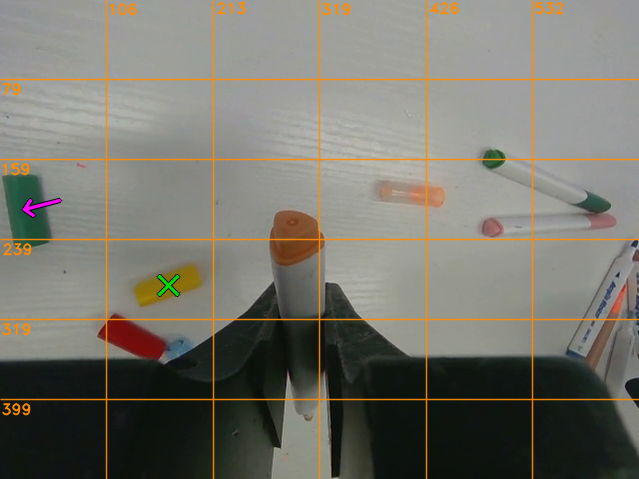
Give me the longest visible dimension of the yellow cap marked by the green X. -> About 3.2 centimeters
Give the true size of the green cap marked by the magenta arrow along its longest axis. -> About 3.1 centimeters
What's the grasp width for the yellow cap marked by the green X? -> About 1.2 centimeters
